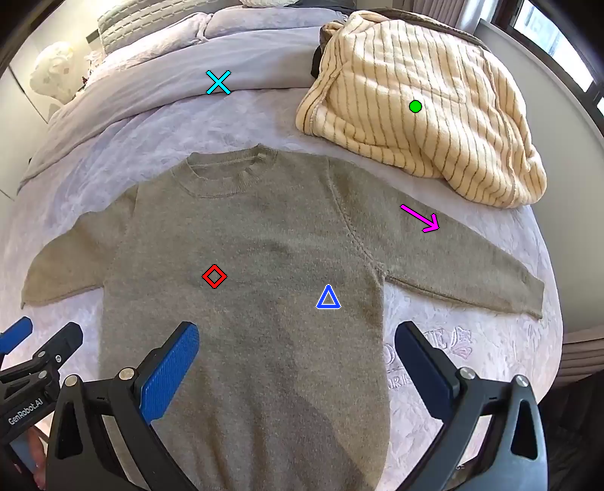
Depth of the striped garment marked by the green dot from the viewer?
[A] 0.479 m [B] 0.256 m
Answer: [B] 0.256 m
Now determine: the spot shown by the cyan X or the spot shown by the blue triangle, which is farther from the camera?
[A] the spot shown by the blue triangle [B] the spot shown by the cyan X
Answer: [B] the spot shown by the cyan X
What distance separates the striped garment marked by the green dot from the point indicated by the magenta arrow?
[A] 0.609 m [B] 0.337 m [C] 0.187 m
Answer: [C] 0.187 m
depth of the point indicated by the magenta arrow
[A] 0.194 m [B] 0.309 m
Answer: [B] 0.309 m
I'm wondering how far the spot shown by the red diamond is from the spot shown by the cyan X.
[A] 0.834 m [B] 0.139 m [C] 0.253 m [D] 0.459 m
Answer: [D] 0.459 m
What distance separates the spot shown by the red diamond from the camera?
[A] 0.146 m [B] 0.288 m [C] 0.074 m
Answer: [B] 0.288 m
